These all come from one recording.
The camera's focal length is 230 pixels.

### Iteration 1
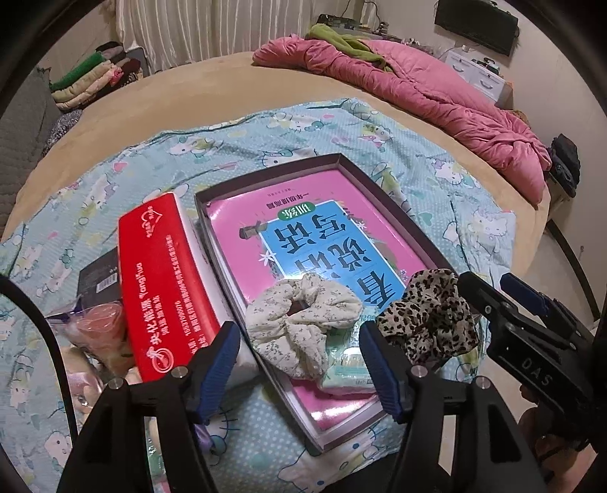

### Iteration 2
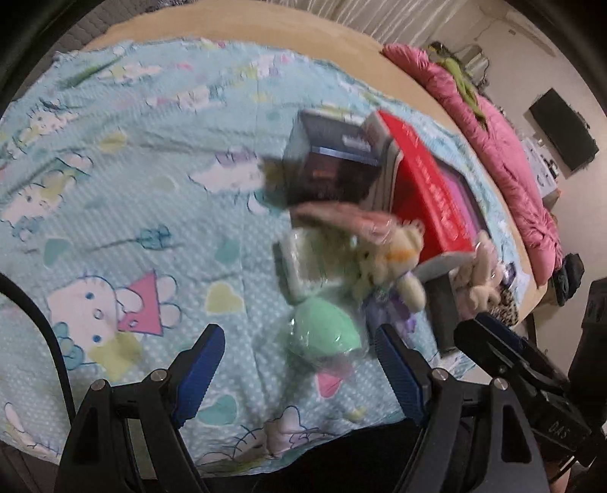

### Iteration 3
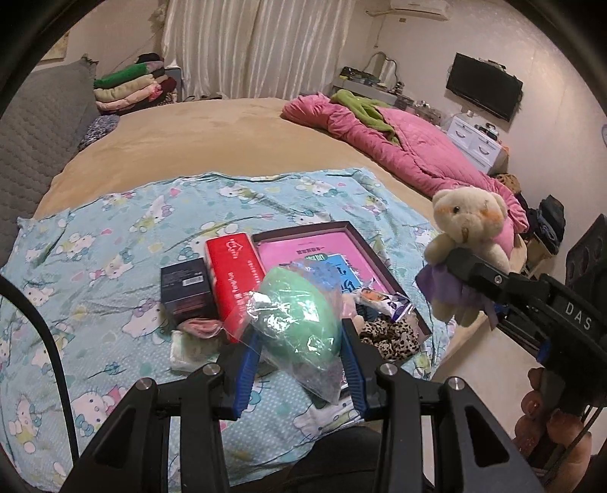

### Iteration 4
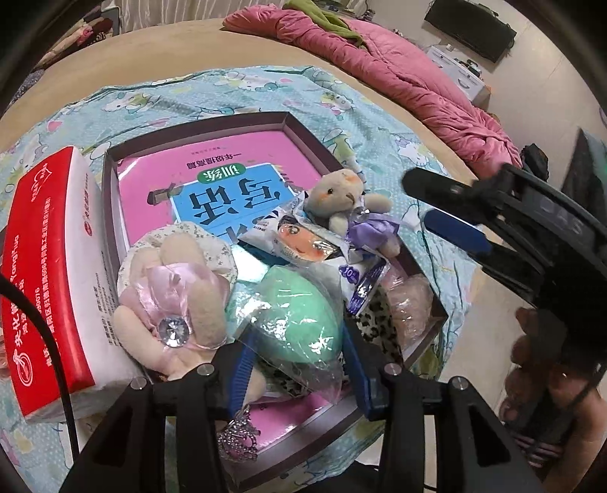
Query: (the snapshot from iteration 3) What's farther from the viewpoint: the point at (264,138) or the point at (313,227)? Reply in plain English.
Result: I think the point at (264,138).
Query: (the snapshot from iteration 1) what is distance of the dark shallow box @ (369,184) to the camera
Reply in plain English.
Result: It's roughly 30.5cm from the lens.
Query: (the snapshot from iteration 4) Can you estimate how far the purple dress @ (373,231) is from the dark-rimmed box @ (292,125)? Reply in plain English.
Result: Close to 18.0cm.
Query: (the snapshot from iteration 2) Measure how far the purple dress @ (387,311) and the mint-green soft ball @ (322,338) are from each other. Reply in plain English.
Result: Approximately 5.8cm.
